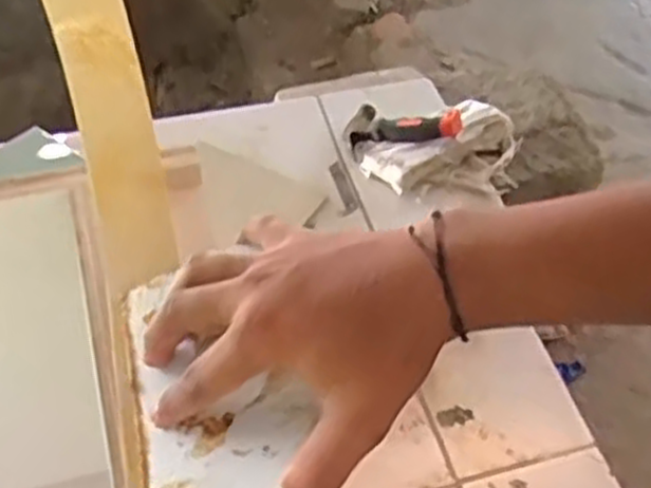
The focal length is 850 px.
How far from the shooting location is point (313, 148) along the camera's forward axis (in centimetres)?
113.3

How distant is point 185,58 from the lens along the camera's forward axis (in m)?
2.36

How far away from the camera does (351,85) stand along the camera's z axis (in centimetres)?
123.9

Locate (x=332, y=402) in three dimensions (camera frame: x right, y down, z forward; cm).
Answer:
(0.3, 6.6, 35.0)

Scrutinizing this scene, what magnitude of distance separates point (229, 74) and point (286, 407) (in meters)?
2.08

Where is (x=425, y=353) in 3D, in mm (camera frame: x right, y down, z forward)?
(41, 45, 351)

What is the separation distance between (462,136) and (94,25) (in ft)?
2.25

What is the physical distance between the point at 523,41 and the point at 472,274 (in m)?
1.81

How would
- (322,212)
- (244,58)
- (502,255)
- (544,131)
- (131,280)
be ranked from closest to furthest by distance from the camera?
(502,255) → (131,280) → (322,212) → (544,131) → (244,58)

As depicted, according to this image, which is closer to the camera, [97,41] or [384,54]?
[97,41]

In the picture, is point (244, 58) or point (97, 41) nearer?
point (97, 41)

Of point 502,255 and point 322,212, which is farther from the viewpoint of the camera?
point 322,212

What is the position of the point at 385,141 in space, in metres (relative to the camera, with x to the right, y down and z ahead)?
(0.077, -0.134, 1.099)

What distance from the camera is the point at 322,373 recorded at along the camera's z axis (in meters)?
0.35

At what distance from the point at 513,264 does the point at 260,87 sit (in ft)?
6.16

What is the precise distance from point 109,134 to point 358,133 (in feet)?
2.15

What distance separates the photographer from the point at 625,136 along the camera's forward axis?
172.4 centimetres

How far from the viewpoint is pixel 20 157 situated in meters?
1.14

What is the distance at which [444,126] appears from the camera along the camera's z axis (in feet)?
3.52

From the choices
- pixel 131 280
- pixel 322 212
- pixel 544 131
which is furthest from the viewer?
pixel 544 131

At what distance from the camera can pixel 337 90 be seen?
1218mm

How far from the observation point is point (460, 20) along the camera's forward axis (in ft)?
6.78

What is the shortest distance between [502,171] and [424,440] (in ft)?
1.24
